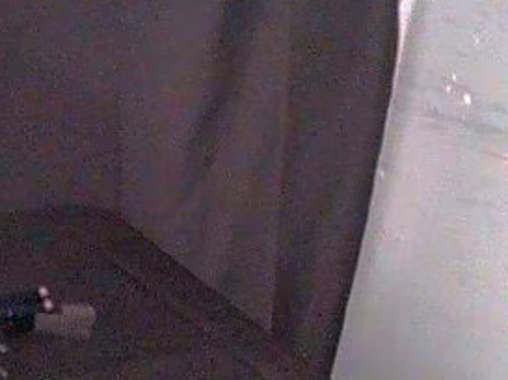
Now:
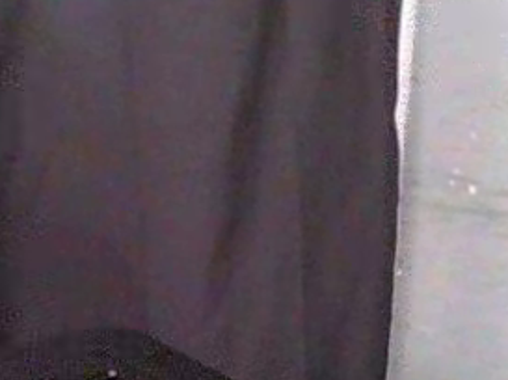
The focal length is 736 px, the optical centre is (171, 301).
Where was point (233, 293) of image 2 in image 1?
[209, 180]
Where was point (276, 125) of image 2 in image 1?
[271, 6]
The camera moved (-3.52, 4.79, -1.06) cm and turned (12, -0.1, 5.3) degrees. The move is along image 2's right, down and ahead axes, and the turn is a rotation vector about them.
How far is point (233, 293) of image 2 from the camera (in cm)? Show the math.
Match in image 1: (209, 180)
Lens distortion: small
With the camera's turn undone = (209, 180) rotated by (-12, 0.1, -5.3) degrees = (206, 332)
Disparity in y = 332 - 293 = 39 px
Pixels from centre = 332 - 301 = 31 px
Depth = (focal length · move down - pixels from centre · move ahead) / disparity = (736 · 4.79 - 31 · (-1.06)) / 39 = (3525.44 - (-32.86)) / 39 = 3558.3 / 39 = 91.2 cm
